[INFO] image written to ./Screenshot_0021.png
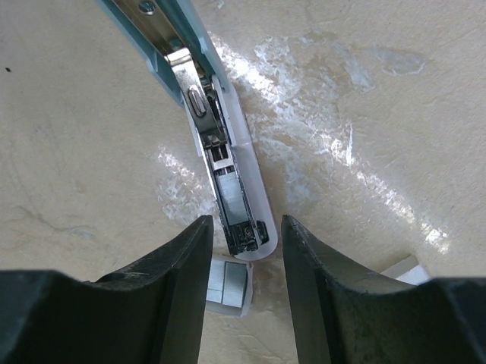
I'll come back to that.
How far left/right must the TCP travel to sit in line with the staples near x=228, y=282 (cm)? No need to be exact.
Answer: 1 cm left
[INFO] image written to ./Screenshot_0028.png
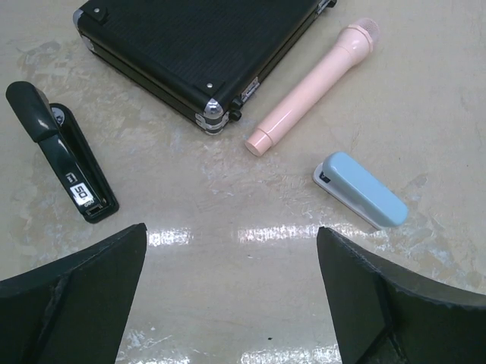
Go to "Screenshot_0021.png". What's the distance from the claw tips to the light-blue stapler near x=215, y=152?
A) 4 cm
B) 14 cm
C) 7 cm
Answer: A
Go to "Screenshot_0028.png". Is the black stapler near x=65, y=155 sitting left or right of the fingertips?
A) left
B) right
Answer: A
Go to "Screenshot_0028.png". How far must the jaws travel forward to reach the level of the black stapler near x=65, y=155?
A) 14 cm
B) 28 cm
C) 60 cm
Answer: A
